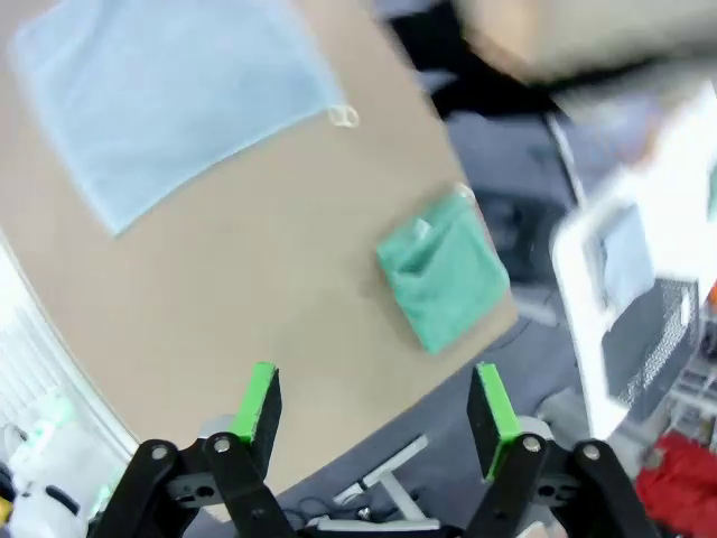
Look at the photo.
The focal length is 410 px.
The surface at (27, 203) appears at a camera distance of 37 centimetres.
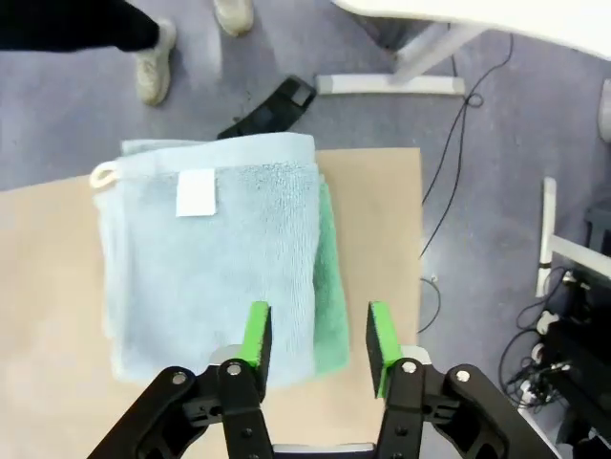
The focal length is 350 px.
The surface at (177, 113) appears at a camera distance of 109 centimetres.
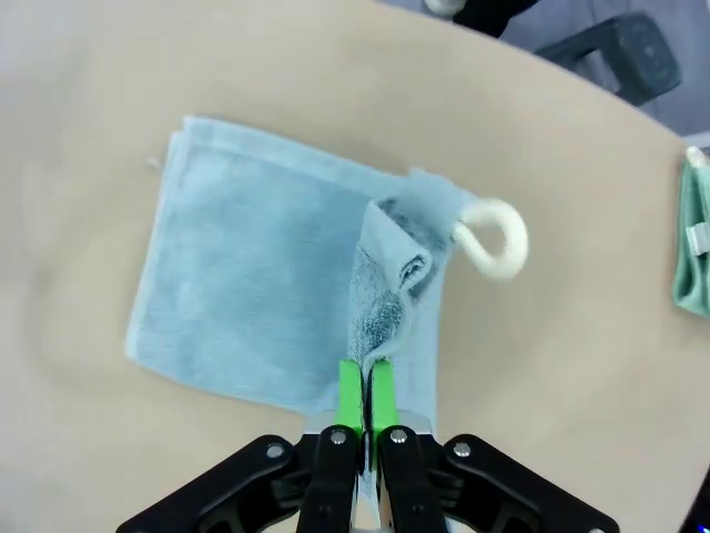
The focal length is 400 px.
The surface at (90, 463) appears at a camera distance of 26 centimetres.
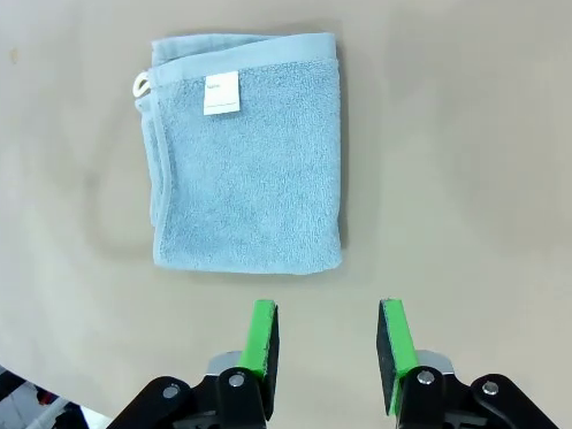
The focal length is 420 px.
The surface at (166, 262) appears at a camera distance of 35 centimetres.
